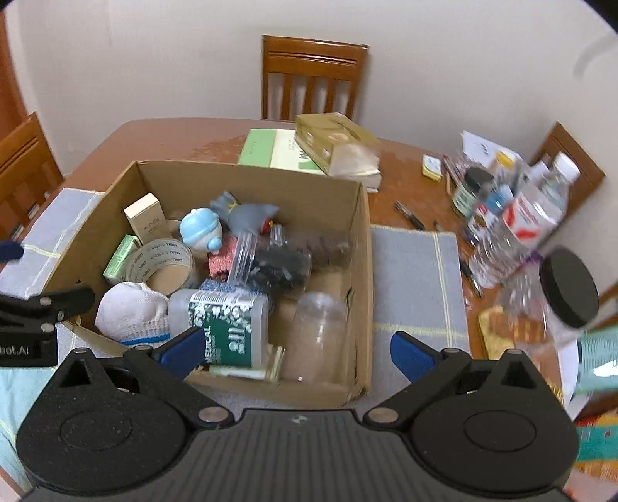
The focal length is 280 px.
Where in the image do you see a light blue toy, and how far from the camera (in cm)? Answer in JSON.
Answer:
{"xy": [201, 230], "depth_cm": 28.2}

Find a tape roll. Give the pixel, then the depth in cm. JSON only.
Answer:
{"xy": [166, 263], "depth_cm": 33.2}

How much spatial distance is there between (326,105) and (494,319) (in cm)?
96.8

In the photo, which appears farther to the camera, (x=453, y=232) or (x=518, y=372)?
(x=453, y=232)

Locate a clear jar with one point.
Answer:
(270, 263)

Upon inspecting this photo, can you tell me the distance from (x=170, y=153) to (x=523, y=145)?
136.2cm

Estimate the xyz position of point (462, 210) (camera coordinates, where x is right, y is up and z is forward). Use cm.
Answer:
(27.6, 9.2, 42.4)

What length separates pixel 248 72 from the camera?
943mm

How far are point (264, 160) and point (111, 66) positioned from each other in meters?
1.21

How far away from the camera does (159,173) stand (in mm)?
315

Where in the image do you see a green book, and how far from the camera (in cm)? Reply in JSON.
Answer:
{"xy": [270, 149], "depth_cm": 47.3}

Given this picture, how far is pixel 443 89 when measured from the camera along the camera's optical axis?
0.86 metres

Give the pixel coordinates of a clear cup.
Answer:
[317,336]

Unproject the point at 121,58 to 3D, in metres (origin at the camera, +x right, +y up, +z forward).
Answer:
(-0.814, 0.943, 0.867)

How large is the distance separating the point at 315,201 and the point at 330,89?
0.84 m

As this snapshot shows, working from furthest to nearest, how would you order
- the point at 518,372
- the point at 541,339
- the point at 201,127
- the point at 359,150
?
the point at 201,127 > the point at 359,150 > the point at 541,339 > the point at 518,372

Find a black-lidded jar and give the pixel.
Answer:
(568,290)

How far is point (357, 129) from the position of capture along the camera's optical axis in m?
0.41

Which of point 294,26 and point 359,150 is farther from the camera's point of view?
point 294,26

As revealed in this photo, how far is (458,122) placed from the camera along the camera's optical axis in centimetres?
95.0

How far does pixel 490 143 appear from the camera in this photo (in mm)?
870

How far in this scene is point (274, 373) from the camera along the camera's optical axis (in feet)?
0.79

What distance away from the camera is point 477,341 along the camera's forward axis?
303 millimetres
